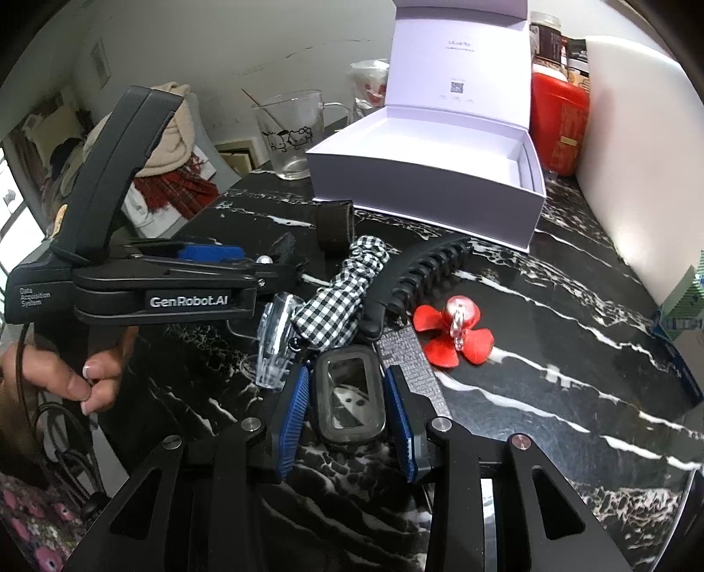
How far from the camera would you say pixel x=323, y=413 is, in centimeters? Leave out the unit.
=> 10.1
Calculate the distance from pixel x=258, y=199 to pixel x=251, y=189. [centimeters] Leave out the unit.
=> 4.2
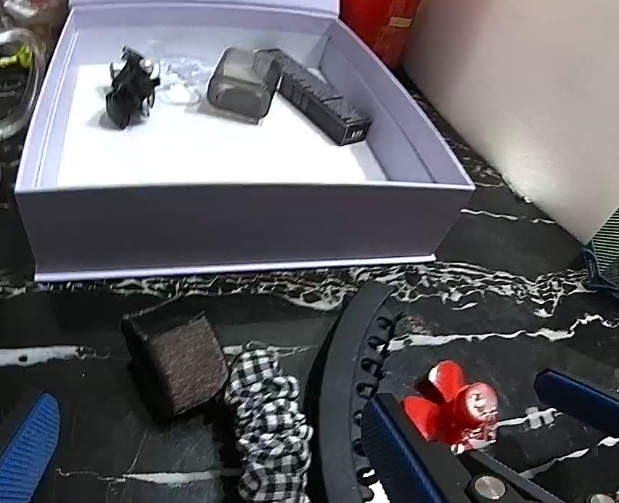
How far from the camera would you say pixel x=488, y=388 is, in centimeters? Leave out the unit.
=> 18.6
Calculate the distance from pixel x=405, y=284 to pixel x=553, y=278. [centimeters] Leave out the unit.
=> 14.0
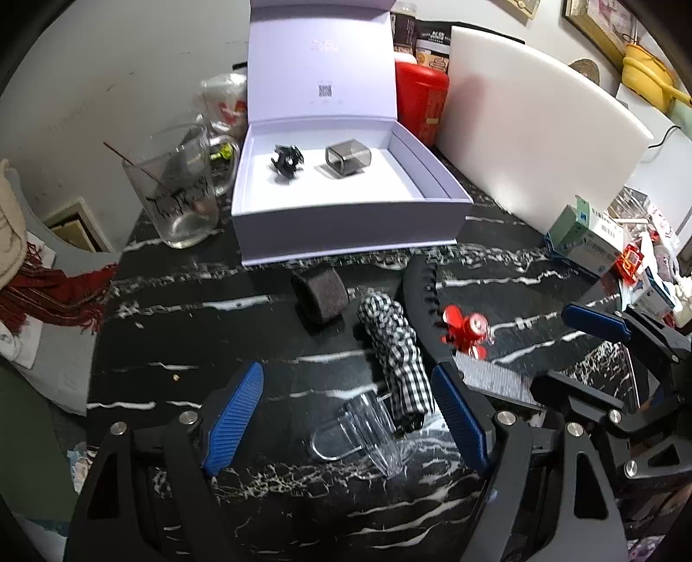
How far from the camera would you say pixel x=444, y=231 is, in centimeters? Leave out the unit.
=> 25.7
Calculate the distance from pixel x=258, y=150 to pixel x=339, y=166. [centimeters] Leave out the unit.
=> 13.5
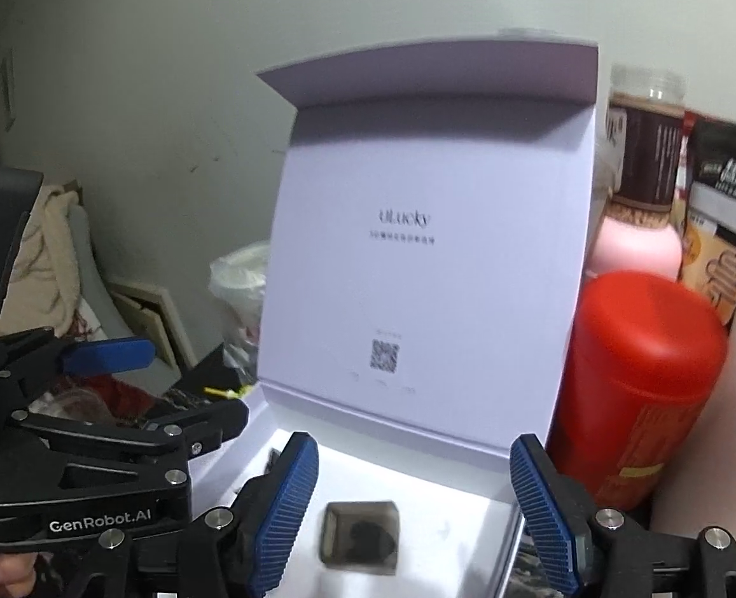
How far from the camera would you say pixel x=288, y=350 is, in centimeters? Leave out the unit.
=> 29.3
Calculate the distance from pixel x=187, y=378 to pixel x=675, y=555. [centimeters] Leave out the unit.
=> 46.5
